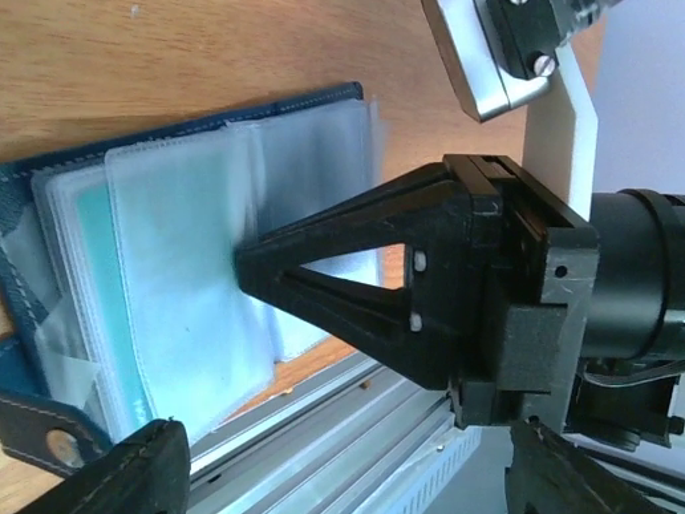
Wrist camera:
1. does the spot at pixel <71, 4> sit closer to the lens than the spot at pixel <540, 458> does
Yes or no?
no
2. Could you estimate how far the spot at pixel <11, 219> is from the camera? Tell me briefly.
12.2 centimetres, roughly.
3. The spot at pixel <551, 181> or the spot at pixel <15, 344>: which one is nearer the camera? Tell me briefly.
That's the spot at pixel <15, 344>.
4. What depth does the camera see the spot at pixel <77, 76> at? Tell me briefly.
The camera is 13.2 centimetres from the spot at pixel <77, 76>.
5. does the spot at pixel <333, 32> sit further than 40 centimetres away from the lens
Yes or no?
no
6. how far the spot at pixel <77, 76> from the spot at pixel <551, 181>
Tell me briefly.
Just about 13.4 centimetres.
7. So how far is the spot at pixel <333, 32> from the spot at pixel <11, 219>? Tell me briefly.
14.2 centimetres or so.
